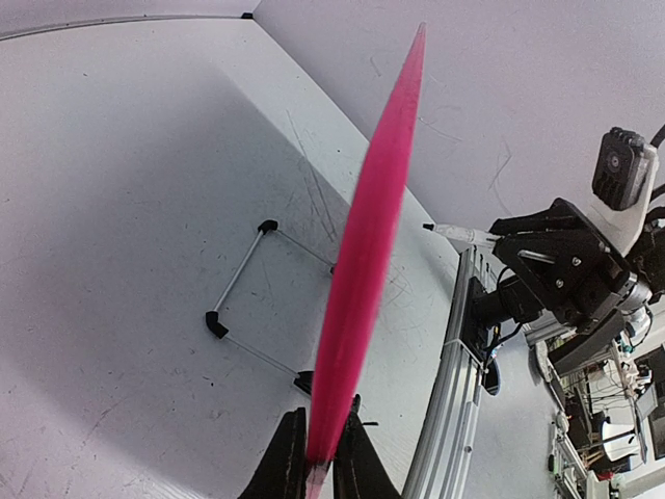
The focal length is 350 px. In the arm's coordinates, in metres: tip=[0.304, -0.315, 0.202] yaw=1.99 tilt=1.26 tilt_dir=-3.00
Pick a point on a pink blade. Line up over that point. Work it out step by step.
Pink blade: pixel (364, 262)
Where the gripper would land: (152, 449)
Error right in the picture ≈ -0.044 m (as if seen from straight overhead; perspective puts the point's pixel right of the landing spot)
Error up in the picture ≈ 0.003 m
Picture right, in the arm's axes = (cos(yaw), sin(yaw)) = (cos(1.99), sin(1.99)) = (-0.407, 0.913)
Picture up, in the arm's axes = (-sin(yaw), cos(yaw)) = (-0.913, -0.407)
Move = error right × picture right + error up × picture up = -0.044 × (-0.407, 0.913) + 0.003 × (-0.913, -0.407) = (0.015, -0.041) m
Target = tip + move = (0.304, -0.315) + (0.015, -0.041) = (0.319, -0.356) m
Length of the move = √(0.015² + (-0.041)²) = 0.044 m
Lined up to begin with (within 0.02 m)? 0.044 ≥ 0.02, so no
